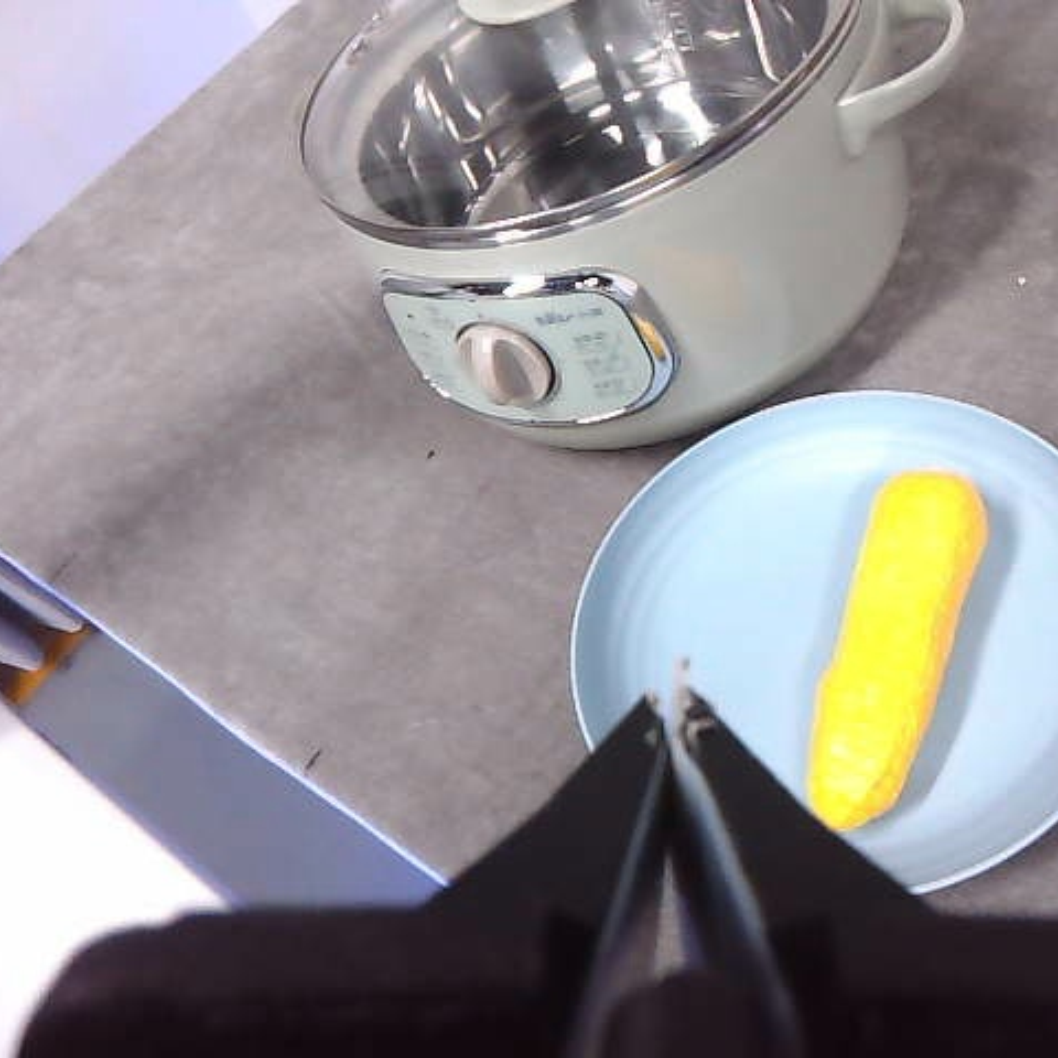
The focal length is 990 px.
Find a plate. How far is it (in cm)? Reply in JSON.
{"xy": [655, 549], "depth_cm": 40.5}
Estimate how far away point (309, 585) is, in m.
0.467
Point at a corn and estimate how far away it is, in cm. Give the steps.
Position in the image: (895, 638)
Edges: (839, 635), (945, 666)
Size in the image = sqrt((945 - 839)**2 + (666 - 635)**2) = 110 px
Real size ~ 3.6 cm
Depth = focal length * real size / size in the image = 990 * 3.6 / 110 = 32.4 cm
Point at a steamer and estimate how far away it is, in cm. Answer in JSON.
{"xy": [702, 243], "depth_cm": 35.5}
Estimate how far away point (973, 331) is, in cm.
43.9
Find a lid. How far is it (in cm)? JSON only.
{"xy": [589, 109], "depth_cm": 50.2}
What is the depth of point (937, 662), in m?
0.330
